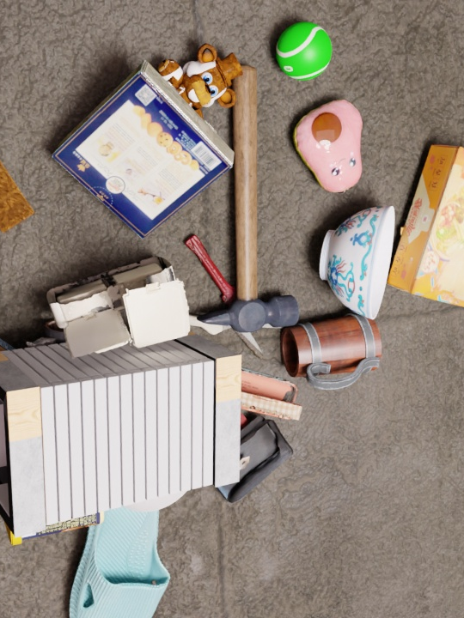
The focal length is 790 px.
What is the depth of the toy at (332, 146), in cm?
97.9
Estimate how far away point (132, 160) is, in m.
0.85
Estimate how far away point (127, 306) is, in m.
0.83
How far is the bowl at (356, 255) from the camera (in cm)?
100.2
